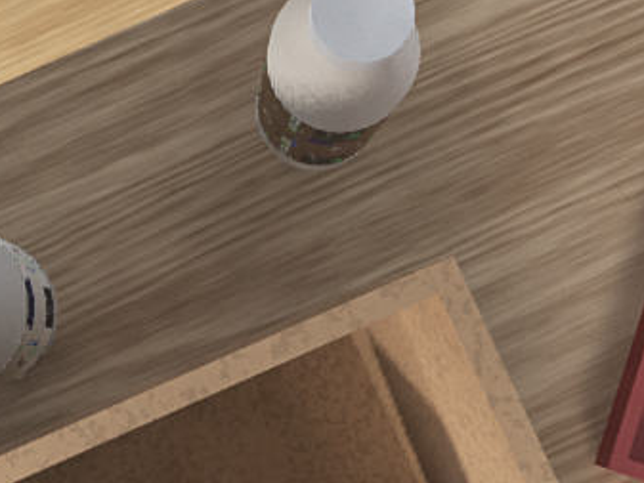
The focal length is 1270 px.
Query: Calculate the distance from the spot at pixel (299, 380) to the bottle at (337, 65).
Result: Looks like 6.9 inches.
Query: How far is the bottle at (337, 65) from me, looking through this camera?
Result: Roughly 15.1 inches.
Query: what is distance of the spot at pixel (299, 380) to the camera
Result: Approximately 20.4 inches.
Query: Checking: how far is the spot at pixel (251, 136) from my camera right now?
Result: I'd say 20.8 inches.
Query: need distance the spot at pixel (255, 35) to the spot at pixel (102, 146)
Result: 3.1 inches
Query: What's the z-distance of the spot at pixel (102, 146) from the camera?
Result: 20.5 inches, roughly.
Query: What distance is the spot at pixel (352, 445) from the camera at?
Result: Close to 20.4 inches.
